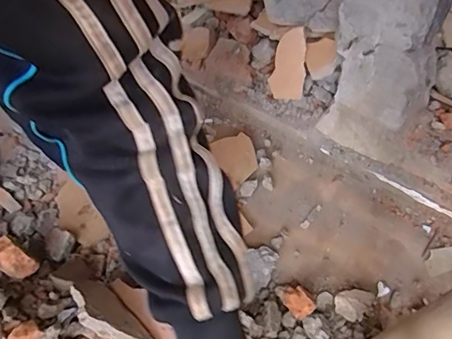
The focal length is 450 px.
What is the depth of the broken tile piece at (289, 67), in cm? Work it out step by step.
Edge pixels: (296, 27), (282, 99)
Real size ≈ 15.5 cm
Size in the image = sqrt((296 - 282)^2 + (99 - 27)^2) = 73 px
Distance from the camera = focal length * real size / size in the image = 450 * 15.5 / 73 = 95.5 cm
